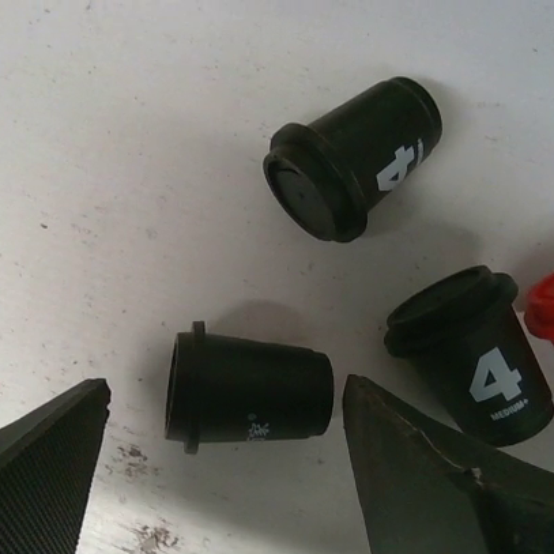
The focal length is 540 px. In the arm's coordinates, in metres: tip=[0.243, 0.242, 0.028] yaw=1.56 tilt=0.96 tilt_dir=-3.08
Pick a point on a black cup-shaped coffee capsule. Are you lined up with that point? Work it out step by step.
Black cup-shaped coffee capsule: at (236, 388)
Spot straight below the gripper: (205, 394)
Error right in the picture ≈ 0.009 m
Error up in the picture ≈ 0.002 m
Picture right, in the arm's axes = (cos(yaw), sin(yaw)) = (cos(1.56), sin(1.56)) = (0.011, 1.000)
Picture up, in the arm's axes = (-sin(yaw), cos(yaw)) = (-1.000, 0.011)
Move = error right × picture right + error up × picture up = 0.009 × (0.011, 1.000) + 0.002 × (-1.000, 0.011) = (-0.002, 0.009) m
New position = tip + move = (0.243, 0.242) + (-0.002, 0.009) = (0.241, 0.251) m
Length of the move = √((-0.002)² + 0.009²) = 0.009 m
Lined up (within 0.02 m)? 0.009 < 0.02, so yes
